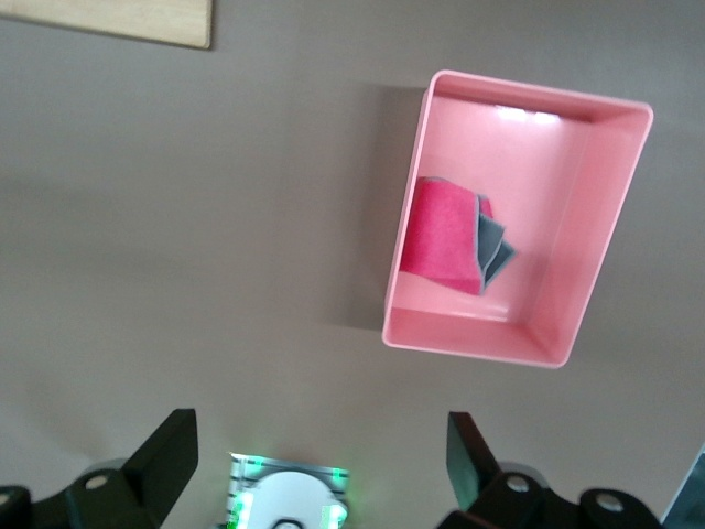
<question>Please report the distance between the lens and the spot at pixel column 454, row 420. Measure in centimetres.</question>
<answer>Approximately 14.1 cm.</answer>
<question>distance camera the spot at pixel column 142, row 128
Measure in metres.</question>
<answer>Approximately 0.545 m.</answer>
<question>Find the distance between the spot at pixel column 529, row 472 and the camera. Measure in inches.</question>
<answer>Approximately 28.6 in.</answer>
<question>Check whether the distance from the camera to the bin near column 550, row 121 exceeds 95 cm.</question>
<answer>No.</answer>
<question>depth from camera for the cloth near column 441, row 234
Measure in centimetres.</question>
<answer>Approximately 56.4 cm.</answer>
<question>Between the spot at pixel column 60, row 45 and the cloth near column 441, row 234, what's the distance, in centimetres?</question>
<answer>Approximately 52.7 cm.</answer>
